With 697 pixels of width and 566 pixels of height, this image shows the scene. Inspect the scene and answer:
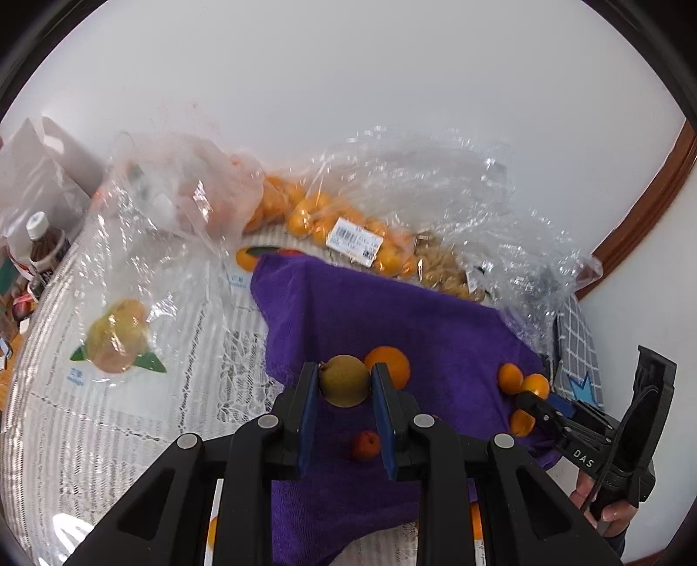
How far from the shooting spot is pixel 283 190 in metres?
0.296

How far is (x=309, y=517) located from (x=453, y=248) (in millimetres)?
336

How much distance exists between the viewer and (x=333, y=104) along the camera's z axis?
255 millimetres

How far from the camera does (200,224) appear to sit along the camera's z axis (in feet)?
0.661

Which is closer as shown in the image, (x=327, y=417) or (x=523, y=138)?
(x=327, y=417)

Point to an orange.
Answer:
(390, 365)

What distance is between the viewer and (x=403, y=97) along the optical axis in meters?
0.249

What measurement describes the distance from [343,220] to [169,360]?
0.761ft

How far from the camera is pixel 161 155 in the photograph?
0.171 meters

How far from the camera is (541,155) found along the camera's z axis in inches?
11.55

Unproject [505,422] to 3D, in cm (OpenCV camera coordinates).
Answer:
(18.3, 13.6, 24.3)

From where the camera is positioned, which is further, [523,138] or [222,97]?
[523,138]

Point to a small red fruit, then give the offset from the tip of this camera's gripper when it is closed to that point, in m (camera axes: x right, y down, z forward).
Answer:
(365,444), offset (0.015, 0.063, 0.035)

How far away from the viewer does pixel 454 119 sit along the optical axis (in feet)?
0.882

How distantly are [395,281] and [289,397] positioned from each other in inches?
7.64

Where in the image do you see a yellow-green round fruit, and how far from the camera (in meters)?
(344,380), 0.113 meters

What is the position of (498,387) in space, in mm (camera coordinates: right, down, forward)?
(184, 101, 271)

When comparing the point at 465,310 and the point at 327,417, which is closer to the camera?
the point at 327,417

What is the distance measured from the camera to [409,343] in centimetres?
26.3

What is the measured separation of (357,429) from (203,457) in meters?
0.144
